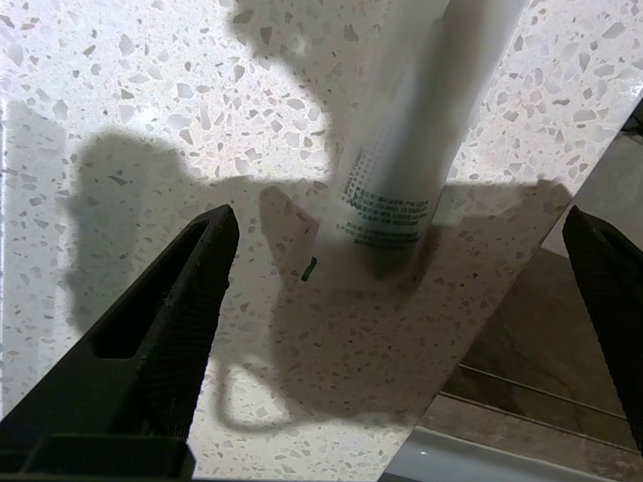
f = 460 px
From where the picture was taken, the spot at (369,59) is about 0.13 metres away.
The translucent sleeve at (399,158) lies at roughly 0.12 metres from the camera.
Looking at the spot at (111,211) and the spot at (589,429), the camera sits closer to the spot at (111,211).
Seen from the camera, of the spot at (214,173) and the spot at (313,337) the further one is the spot at (313,337).
The camera is separated from the spot at (76,326) by 0.19 metres.
From the viewpoint of this photo, the spot at (34,54) is 0.14 metres away.
